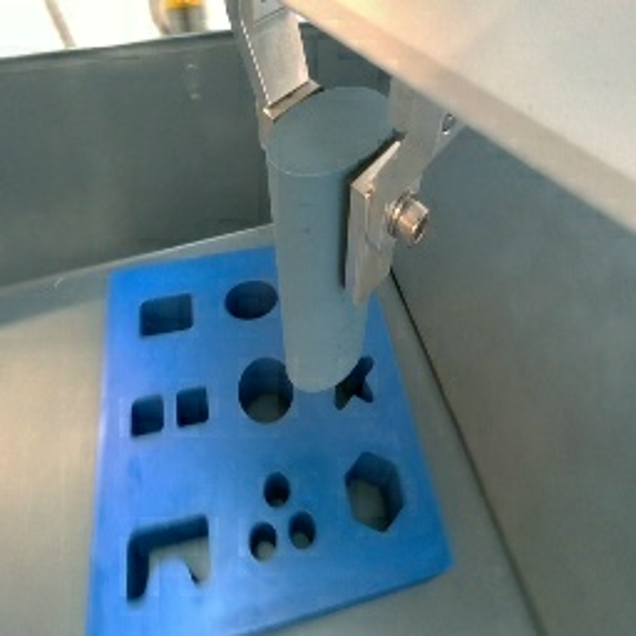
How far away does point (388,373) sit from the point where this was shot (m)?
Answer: 0.313 m
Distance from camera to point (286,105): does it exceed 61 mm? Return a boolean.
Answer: True
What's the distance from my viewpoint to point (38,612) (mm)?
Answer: 268 mm
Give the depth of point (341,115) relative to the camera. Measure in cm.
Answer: 12.7 cm
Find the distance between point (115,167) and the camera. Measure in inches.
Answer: 14.2 in
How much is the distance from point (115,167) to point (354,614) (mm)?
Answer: 353 mm
